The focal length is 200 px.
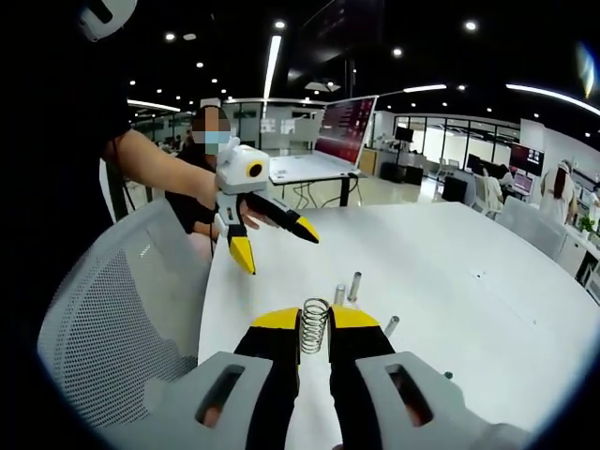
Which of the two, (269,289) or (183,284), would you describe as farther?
(269,289)

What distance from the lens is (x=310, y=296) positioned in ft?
1.055

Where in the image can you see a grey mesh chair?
(122, 308)

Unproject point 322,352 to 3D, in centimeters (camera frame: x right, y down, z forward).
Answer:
(1.9, 17.4, 22.1)

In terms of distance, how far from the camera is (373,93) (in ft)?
15.119

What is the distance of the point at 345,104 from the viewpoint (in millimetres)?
621

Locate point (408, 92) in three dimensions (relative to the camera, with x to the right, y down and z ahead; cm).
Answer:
(272.8, -349.8, 406.2)

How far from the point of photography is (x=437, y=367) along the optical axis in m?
0.175

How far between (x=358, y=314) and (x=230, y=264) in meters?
0.349

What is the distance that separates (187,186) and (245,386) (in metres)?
0.327

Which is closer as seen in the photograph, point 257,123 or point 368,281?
point 368,281

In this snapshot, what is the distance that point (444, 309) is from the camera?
0.894 ft

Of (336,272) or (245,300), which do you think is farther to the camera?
(336,272)

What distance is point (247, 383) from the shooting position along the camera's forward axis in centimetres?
4.4

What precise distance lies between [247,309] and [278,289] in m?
0.071

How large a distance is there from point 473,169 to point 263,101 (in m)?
5.953

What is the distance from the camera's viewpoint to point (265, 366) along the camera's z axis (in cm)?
5.4

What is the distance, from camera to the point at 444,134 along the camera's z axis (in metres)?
4.366
